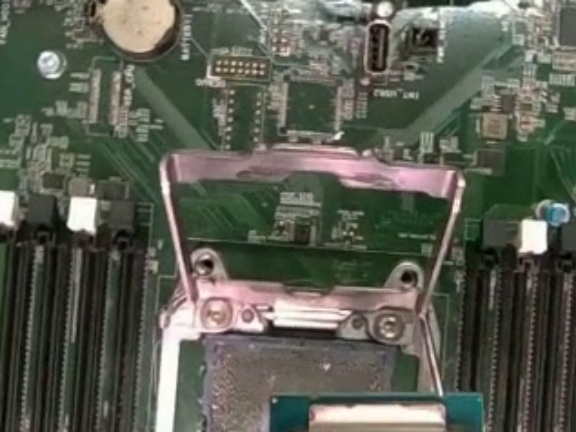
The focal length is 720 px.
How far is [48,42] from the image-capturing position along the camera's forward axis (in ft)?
0.660

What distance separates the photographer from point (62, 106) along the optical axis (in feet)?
0.660

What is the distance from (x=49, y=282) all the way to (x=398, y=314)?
9.4 cm

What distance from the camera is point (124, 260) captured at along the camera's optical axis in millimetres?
198

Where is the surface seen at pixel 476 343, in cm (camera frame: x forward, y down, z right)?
(19.7, 3.5, 5.2)

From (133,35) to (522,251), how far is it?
11.7 cm

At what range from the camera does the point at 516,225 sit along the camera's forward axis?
18.5 cm

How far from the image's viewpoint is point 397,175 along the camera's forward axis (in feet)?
0.651

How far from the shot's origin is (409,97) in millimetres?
199

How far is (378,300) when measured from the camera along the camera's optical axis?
0.642ft

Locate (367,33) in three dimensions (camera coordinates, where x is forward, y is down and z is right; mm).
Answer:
(185, -48, 21)

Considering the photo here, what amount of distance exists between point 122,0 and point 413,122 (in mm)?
86

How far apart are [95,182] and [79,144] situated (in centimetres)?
1.1

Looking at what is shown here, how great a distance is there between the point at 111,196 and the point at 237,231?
0.036 m

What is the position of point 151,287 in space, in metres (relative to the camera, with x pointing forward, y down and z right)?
(0.201, 0.019, -0.037)

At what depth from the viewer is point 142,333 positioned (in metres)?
0.201

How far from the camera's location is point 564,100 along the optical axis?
198 millimetres

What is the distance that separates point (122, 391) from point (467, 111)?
0.400 feet
